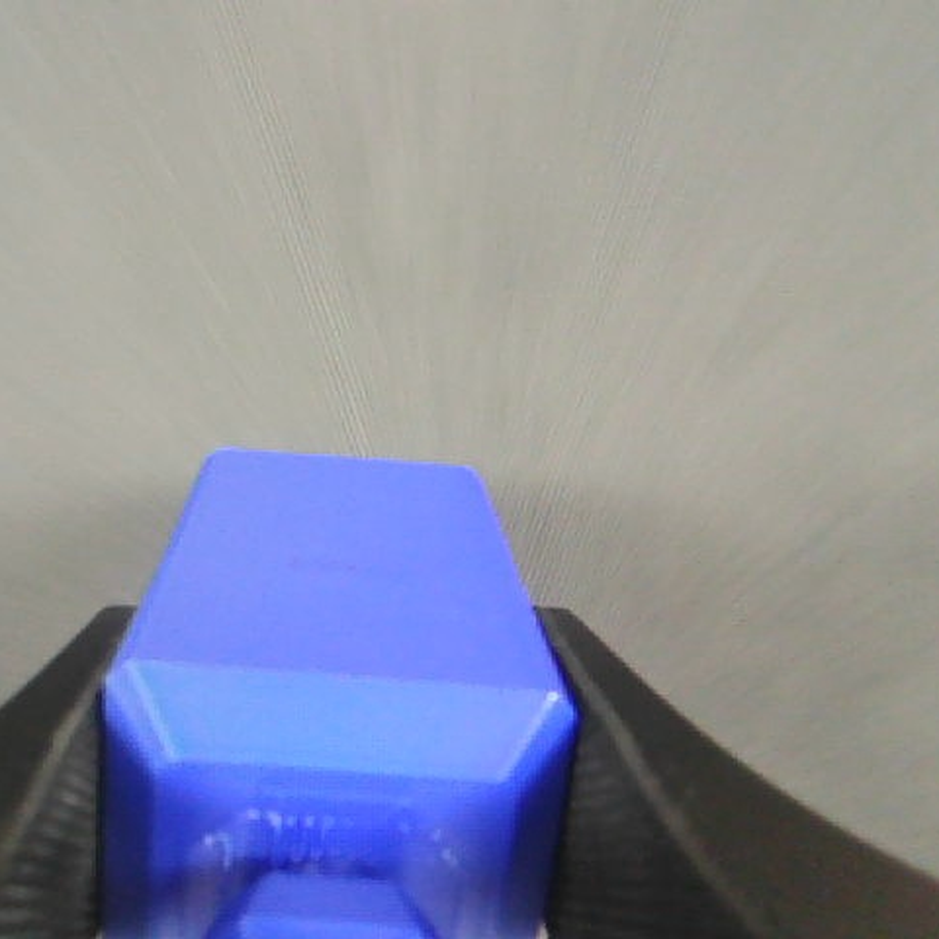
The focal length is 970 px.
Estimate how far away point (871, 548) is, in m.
0.23
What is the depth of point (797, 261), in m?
0.22
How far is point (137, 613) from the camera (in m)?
0.10
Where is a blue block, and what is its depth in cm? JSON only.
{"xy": [337, 705], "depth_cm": 9.1}
